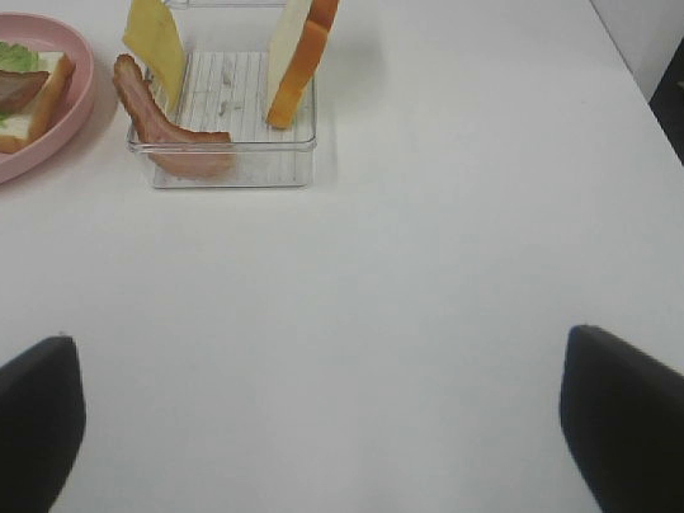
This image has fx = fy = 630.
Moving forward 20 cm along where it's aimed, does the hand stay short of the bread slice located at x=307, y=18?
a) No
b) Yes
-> b
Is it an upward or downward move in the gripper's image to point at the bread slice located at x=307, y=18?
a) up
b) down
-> a
